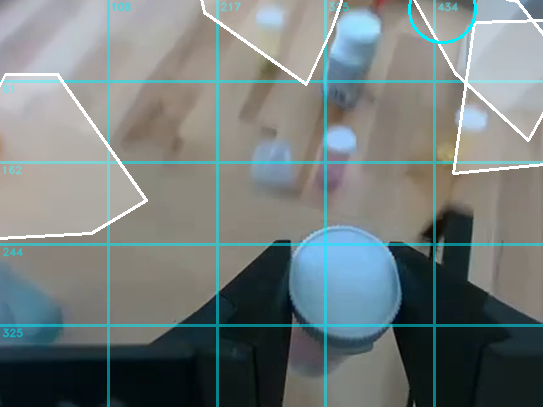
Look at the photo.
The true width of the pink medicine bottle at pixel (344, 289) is 1in.
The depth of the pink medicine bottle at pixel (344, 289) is 3in.
